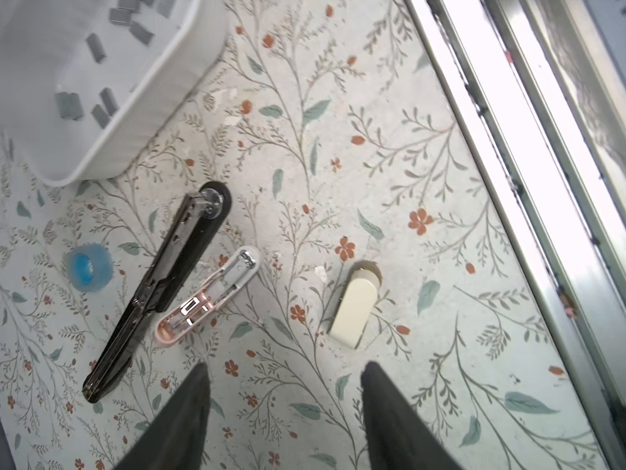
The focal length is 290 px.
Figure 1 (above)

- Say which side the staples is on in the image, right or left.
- Left.
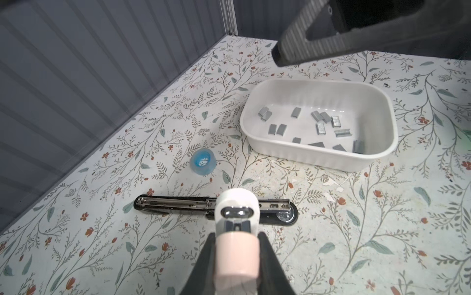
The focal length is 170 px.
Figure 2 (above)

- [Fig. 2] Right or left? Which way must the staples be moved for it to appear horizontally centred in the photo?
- Left.
